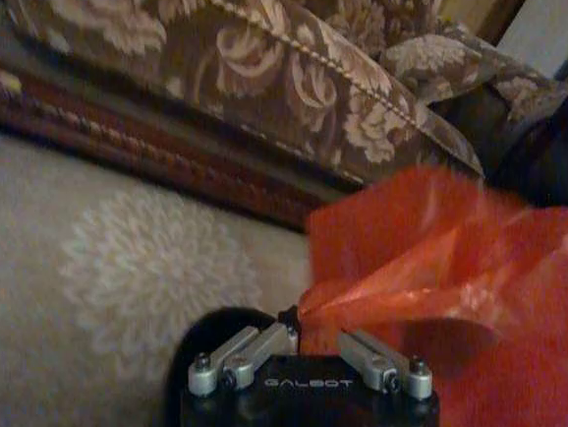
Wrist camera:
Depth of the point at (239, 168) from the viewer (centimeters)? 84.7 centimeters
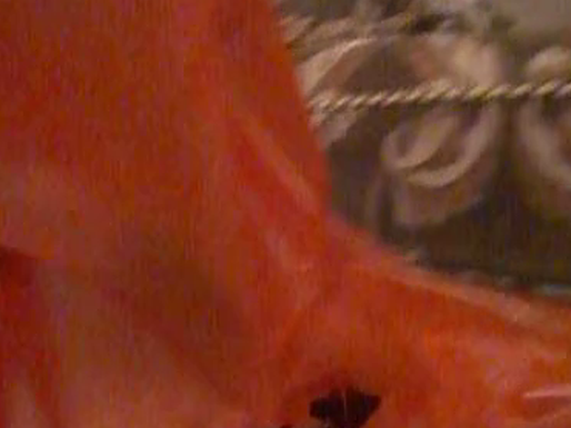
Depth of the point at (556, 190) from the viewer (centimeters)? 52.0 centimeters
